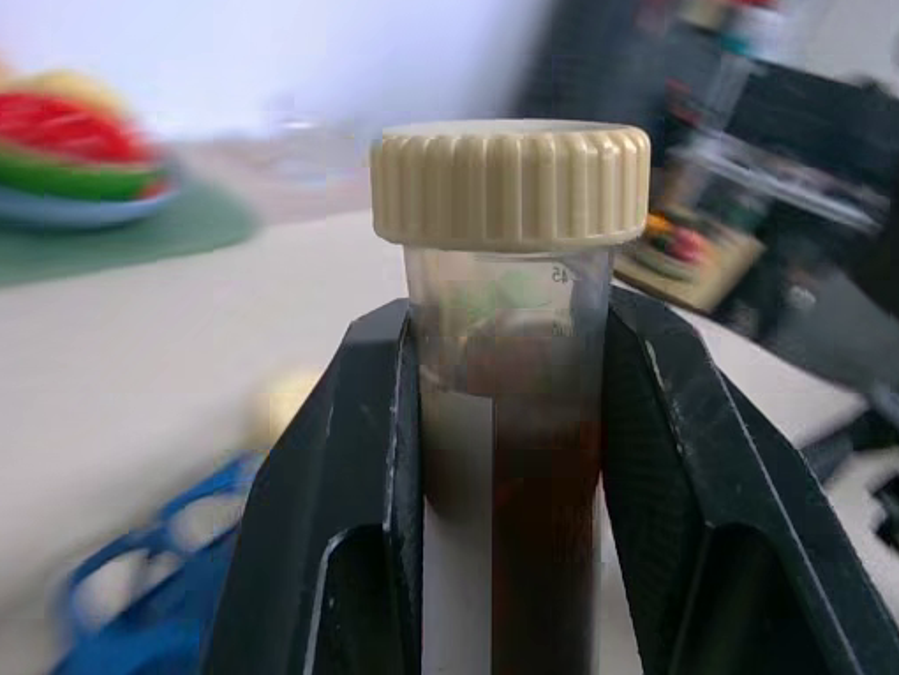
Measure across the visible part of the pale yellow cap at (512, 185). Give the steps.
Actual size: about 3.2 cm
Endpoints: (372, 185), (647, 185)
Size in pixels = 647 - 372 = 275 px
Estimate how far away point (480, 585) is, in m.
0.084
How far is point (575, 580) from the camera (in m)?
0.086
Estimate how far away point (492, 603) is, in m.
0.084
